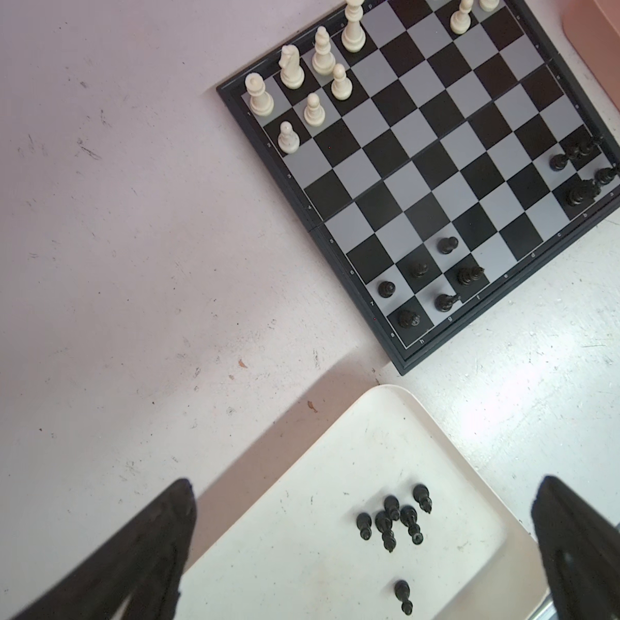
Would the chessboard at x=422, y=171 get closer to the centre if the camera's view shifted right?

yes

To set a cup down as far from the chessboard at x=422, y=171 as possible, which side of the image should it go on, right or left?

left

